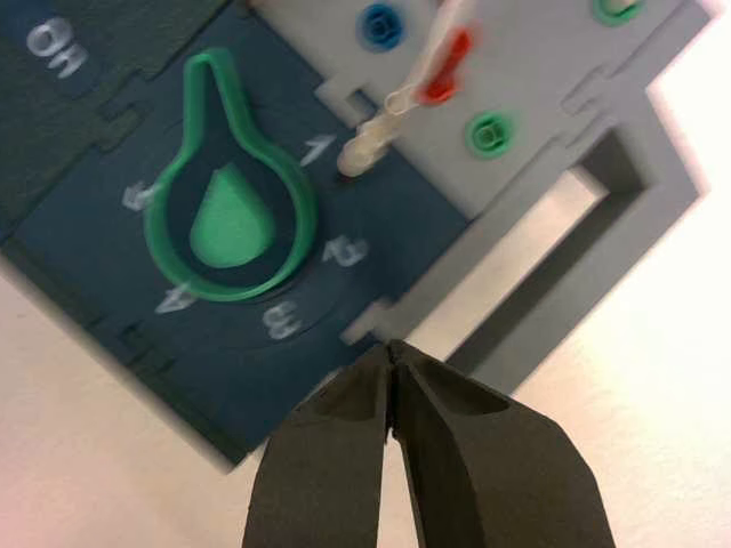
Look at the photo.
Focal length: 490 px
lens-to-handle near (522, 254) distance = 22.7 centimetres
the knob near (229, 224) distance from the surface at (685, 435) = 24.0 centimetres
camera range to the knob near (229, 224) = 13.9 centimetres
